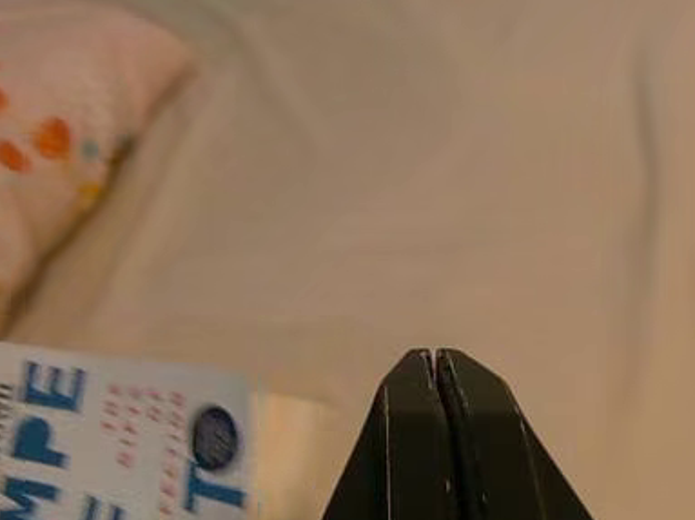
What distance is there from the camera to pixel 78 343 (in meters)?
0.516

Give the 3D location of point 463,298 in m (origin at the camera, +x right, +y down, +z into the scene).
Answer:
(0.075, 0.025, 0.475)

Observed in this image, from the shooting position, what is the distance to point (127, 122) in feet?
2.081

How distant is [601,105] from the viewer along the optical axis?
1.925ft

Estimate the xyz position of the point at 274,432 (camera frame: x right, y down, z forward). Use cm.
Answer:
(-4.1, 9.8, 41.9)

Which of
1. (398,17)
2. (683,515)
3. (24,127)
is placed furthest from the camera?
(398,17)

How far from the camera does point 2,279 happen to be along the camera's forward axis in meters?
0.506

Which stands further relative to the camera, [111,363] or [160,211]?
[160,211]

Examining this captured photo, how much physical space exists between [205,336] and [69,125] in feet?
0.677

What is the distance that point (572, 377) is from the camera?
1.375 ft

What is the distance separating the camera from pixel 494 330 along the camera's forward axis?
0.453 meters

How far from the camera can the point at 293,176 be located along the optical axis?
589 millimetres

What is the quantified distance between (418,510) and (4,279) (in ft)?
1.619

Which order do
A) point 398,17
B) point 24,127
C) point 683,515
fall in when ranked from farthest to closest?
point 398,17
point 24,127
point 683,515

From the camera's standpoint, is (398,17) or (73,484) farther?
(398,17)

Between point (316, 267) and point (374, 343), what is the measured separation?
83 millimetres

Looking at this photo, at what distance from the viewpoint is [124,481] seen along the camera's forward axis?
0.395 metres

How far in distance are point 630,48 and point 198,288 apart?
0.419m

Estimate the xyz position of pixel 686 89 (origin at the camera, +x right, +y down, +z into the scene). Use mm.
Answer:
(271, -136, 587)

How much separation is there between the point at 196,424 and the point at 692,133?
416mm

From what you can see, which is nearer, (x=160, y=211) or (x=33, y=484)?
(x=33, y=484)

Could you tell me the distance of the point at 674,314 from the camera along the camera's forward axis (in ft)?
1.435

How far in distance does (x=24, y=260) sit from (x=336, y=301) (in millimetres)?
220
